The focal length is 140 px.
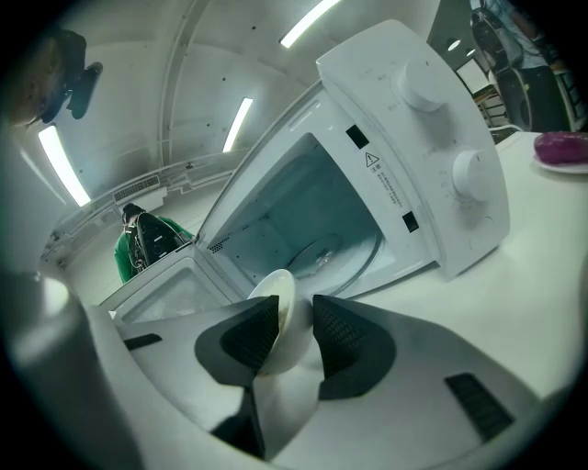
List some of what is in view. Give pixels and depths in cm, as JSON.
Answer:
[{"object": "bowl", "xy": [296, 329], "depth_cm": 9.5}]

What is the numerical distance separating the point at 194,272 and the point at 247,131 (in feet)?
14.214

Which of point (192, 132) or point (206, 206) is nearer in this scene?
point (192, 132)

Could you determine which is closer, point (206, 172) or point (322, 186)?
point (322, 186)

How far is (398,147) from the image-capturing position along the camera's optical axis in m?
0.082

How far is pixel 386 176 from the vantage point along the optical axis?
0.113 m

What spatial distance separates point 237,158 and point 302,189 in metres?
4.053

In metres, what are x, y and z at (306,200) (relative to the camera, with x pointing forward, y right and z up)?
(0.403, 0.029, 0.089)

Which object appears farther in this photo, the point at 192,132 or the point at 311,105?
the point at 192,132

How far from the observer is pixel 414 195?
100 millimetres

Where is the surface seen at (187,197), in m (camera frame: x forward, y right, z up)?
(2.702, -2.550, 0.765)

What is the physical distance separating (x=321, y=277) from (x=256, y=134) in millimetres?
4709

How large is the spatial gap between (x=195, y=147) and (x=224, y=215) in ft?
11.907

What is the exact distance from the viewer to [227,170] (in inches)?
126.95

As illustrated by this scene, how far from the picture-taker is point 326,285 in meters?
0.193

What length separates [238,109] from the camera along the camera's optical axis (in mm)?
1800

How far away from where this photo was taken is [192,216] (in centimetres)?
264.9

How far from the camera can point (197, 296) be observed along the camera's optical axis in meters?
0.209
